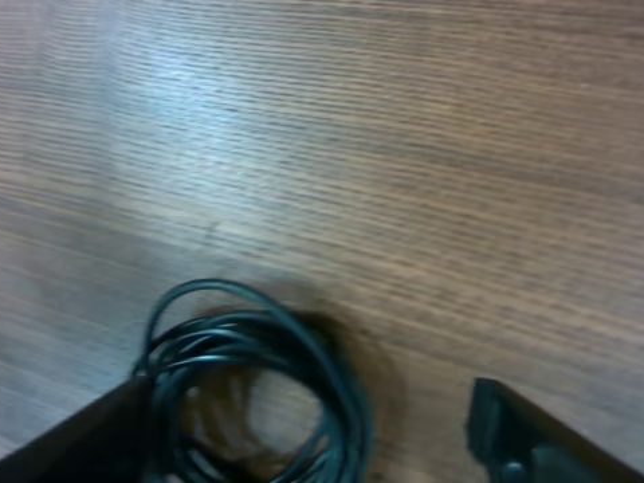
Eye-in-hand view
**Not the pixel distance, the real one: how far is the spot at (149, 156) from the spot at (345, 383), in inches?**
about 4.9 inches

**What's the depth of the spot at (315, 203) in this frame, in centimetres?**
about 16.8 centimetres

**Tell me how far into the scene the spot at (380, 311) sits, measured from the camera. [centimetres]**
about 16.4 centimetres

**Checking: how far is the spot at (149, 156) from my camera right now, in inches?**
about 7.4 inches

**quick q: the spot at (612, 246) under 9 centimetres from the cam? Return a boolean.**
false

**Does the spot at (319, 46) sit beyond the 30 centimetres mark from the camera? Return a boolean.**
false

